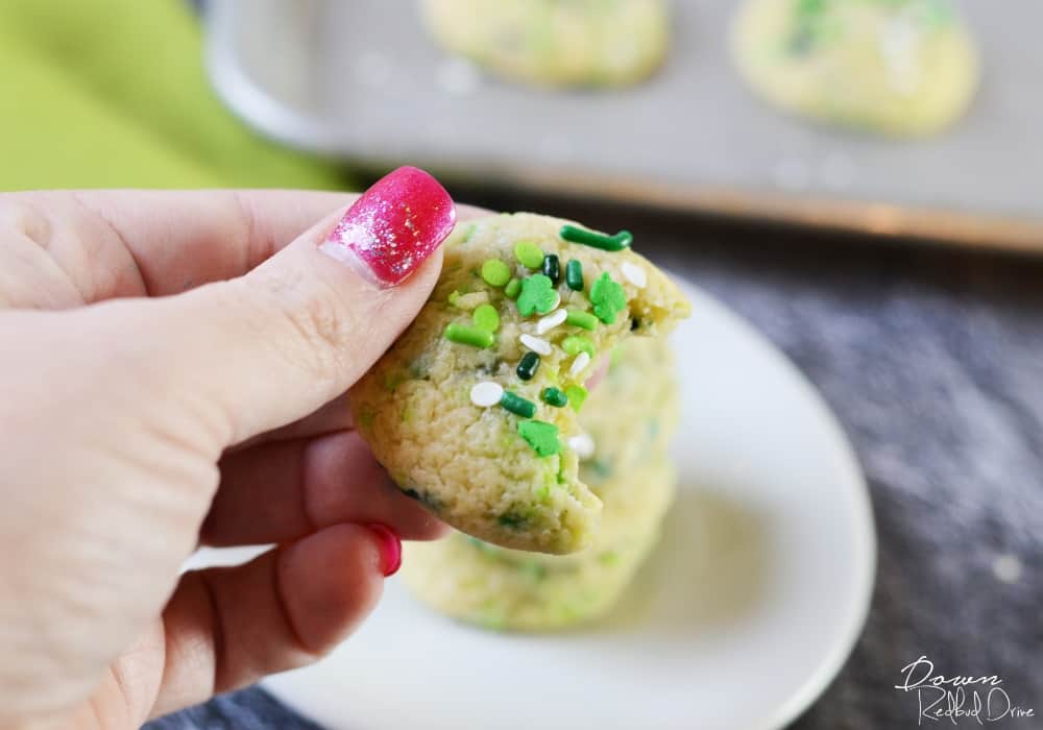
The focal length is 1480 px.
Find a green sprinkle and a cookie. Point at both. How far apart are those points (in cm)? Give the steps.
Green sprinkle: pixel (597, 238), depth: about 20.8 cm
Cookie: pixel (509, 376), depth: about 20.0 cm
Difference across the image: about 2.3 cm
Depth difference = 20.8 - 20.0 = 0.8 cm
Distance = sqrt(difference across the image^2 + depth difference^2) = sqrt(2.3^2 + 0.8^2) = 2.4 cm
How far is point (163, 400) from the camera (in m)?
0.175
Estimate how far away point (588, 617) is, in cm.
27.2
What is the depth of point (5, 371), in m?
0.173
